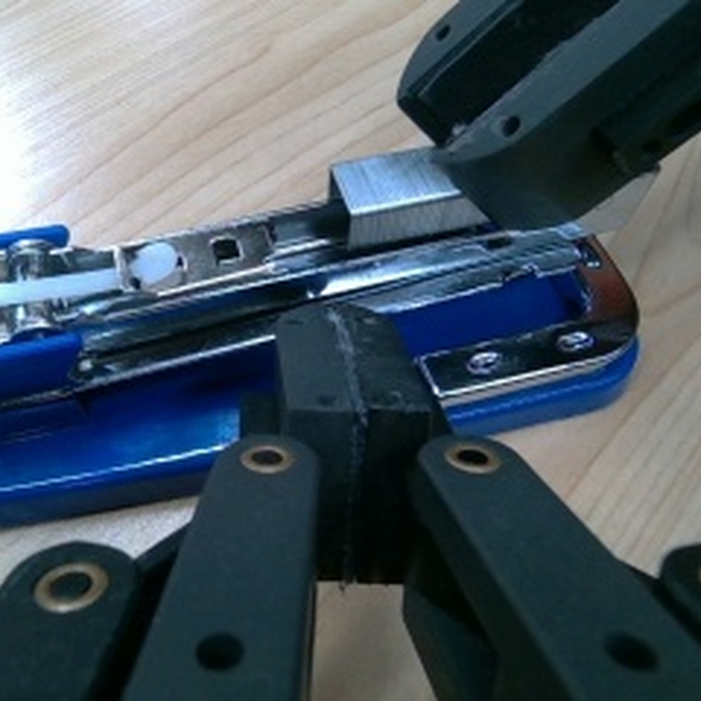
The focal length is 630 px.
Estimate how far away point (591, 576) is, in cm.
4.9
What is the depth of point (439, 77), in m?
0.099
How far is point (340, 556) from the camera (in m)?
0.070
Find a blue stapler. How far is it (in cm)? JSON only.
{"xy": [77, 357], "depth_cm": 9.6}
